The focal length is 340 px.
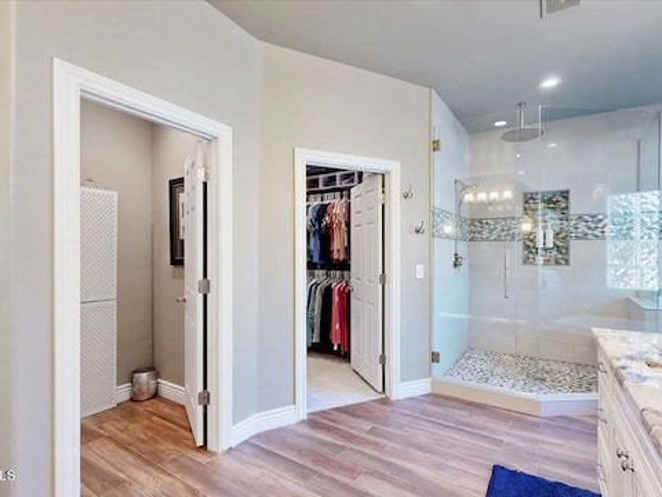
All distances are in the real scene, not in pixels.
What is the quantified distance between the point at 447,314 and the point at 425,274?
2.22 feet

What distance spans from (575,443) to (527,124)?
306 cm

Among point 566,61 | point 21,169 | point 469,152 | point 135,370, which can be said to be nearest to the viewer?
point 21,169

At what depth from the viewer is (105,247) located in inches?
118

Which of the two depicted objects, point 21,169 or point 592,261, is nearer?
point 21,169

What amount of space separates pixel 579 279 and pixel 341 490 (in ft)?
10.7

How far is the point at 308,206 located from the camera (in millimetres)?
4542

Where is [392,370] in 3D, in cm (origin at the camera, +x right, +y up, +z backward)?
(56, -107, -298)

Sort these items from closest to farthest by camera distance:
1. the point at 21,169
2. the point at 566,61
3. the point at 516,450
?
the point at 21,169 < the point at 516,450 < the point at 566,61

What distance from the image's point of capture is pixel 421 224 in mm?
3096

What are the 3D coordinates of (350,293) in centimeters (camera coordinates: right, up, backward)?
(26, -51, -390)

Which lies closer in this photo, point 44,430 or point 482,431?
point 44,430

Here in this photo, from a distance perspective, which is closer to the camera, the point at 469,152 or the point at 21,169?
the point at 21,169

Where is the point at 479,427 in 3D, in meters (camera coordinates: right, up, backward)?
(1.12, -1.33, -2.43)

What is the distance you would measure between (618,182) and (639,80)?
3.36 ft

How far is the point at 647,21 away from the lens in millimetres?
1970

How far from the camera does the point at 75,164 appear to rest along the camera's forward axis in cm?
164

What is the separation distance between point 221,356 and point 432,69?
2.71 metres

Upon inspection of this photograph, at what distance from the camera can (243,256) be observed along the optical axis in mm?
2453

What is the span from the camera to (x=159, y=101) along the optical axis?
6.46 feet

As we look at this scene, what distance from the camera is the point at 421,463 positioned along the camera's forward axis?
207 centimetres

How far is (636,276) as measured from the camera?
315 cm

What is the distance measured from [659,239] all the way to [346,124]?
3.29m
